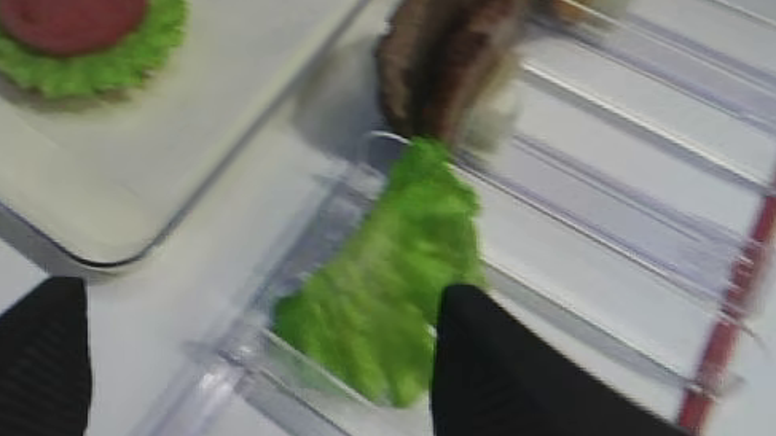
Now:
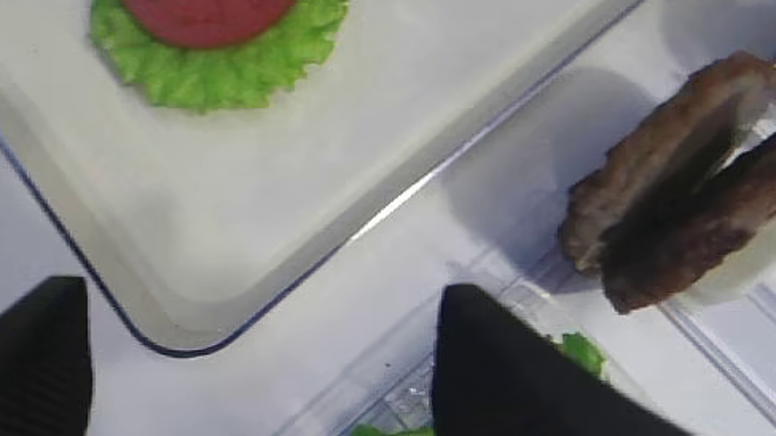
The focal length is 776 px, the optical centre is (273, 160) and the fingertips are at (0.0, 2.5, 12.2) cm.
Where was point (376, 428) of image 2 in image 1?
[292, 294]
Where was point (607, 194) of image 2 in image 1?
[397, 41]
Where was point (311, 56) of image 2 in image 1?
[168, 42]
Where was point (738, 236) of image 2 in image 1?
[479, 37]
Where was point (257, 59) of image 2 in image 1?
[126, 54]
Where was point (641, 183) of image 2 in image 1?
[415, 32]
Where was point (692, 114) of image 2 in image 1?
out of view
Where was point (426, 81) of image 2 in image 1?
[259, 57]
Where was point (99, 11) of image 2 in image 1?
out of view
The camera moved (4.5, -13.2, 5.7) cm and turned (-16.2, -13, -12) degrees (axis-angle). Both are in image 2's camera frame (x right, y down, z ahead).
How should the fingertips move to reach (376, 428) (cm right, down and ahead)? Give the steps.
Match in image 1: (292, 294)
Lens distortion: small
Corrected for the turn = (292, 294) rotated by (16.2, 13, 12) degrees = (465, 94)
Parallax in y = 94 - 428 = -334 px
Pixels from centre = 94 - 160 = -66 px
Depth = (focal length * move down - pixels from centre * move ahead) / parallax = (776 * (-13.2) - (-66) * 5.7) / (-334) = (-10243.2 - (-376.2)) / (-334) = -9867 / (-334) = 29.5 cm
Right of the camera = (x - centre x) * depth / focal length = (376 - 273) * 29.5 / 776 = 3.9 cm
Down from the camera = (y - centre y) * depth / focal length = (428 - 160) * 29.5 / 776 = 10.2 cm
Offset = (right, down, depth) - fingertips = (3.9, 10.2, 29.5) - (0.0, 2.5, 12.2) = (3.9, 7.7, 17.3) cm
Is that point where the fingertips would close? no
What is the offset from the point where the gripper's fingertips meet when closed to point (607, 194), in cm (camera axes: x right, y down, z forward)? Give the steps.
Match in image 1: (397, 41)
Lens distortion: small
Corrected for the turn = (397, 41) rotated by (16.2, 13, 12) degrees = (660, -163)
Parallax in y = -163 - 194 = -357 px
Pixels from centre = -163 - 160 = -323 px
Depth = (focal length * move down - pixels from centre * move ahead) / parallax = (776 * (-13.2) - (-323) * 5.7) / (-357) = (-10243.2 - (-1841.1)) / (-357) = -8402.1 / (-357) = 23.5 cm
Right of the camera = (x - centre x) * depth / focal length = (607 - 273) * 23.5 / 776 = 10.1 cm
Down from the camera = (y - centre y) * depth / focal length = (194 - 160) * 23.5 / 776 = 1.0 cm
Offset = (right, down, depth) - fingertips = (10.1, 1.0, 23.5) - (0.0, 2.5, 12.2) = (10.1, -1.5, 11.3) cm
Is that point where the fingertips would close? no
